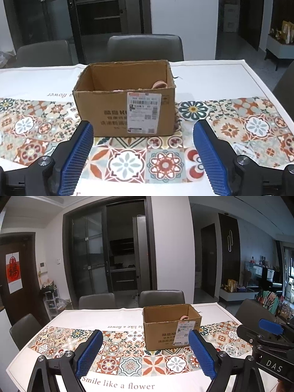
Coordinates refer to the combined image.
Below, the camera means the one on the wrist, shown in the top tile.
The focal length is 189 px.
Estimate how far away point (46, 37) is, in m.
1.836
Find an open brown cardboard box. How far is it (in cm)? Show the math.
Position in the image: (125, 104)
Edges: (74, 101), (174, 97)
Span in the image = √((174 − 74)² + (101 − 97)²) = 100 px
Real span ≈ 22.8 cm
Distance from the camera = focal length × real span / span in the image = 189 × 22.8 / 100 = 43.1 cm
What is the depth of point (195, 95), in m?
0.612
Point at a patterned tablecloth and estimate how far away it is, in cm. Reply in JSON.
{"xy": [165, 163], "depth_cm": 38.9}
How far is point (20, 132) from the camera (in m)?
0.487
